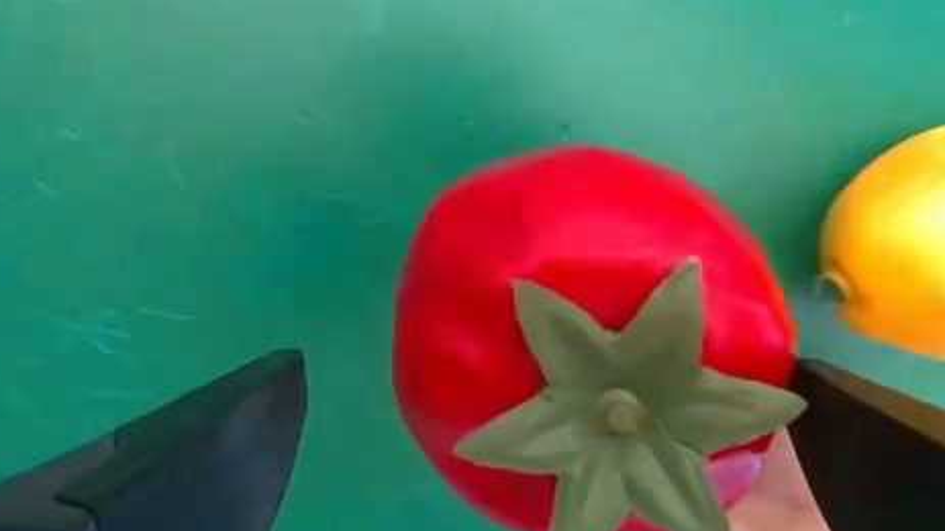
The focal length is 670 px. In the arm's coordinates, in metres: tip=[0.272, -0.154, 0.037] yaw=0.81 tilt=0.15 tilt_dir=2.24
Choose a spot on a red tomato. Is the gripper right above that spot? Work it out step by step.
Red tomato: at (574, 219)
Spot straight below the gripper: (554, 382)
Error right in the image: about 0.001 m
Error up in the image: about 0.028 m
Image right, in the arm's axes = (cos(yaw), sin(yaw)) = (cos(0.81), sin(0.81)) = (0.689, 0.724)
Image up, in the arm's axes = (-sin(yaw), cos(yaw)) = (-0.724, 0.689)
Move = error right * image right + error up * image up = 0.001 * (0.689, 0.724) + 0.028 * (-0.724, 0.689) = (-0.020, 0.020) m
Goal = tip + move = (0.272, -0.154) + (-0.020, 0.020) = (0.252, -0.134) m
Distance to move = sqrt((-0.020)^2 + 0.020^2) = 0.028 m
Lined up (within 0.02 m)? 0.028 >= 0.02, so no
